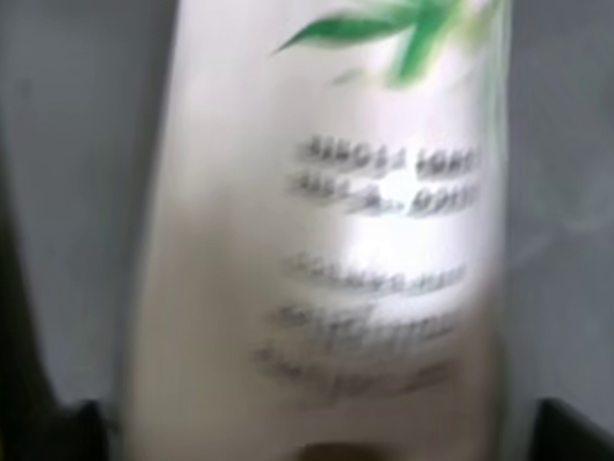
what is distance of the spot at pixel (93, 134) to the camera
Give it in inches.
The distance from the camera to the spot at pixel (93, 134) is 3.9 in.
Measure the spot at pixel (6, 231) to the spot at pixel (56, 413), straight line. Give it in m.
Between the spot at pixel (6, 231) and the spot at pixel (56, 413), the distance is 0.034 m.
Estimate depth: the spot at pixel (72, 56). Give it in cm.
The distance from the camera to the spot at pixel (72, 56) is 9.6 cm.
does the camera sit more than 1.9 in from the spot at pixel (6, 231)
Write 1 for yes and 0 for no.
1
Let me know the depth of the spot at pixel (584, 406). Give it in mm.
From the viewpoint of this photo, the spot at pixel (584, 406) is 113 mm away.
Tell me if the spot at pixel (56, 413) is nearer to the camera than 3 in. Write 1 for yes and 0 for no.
0
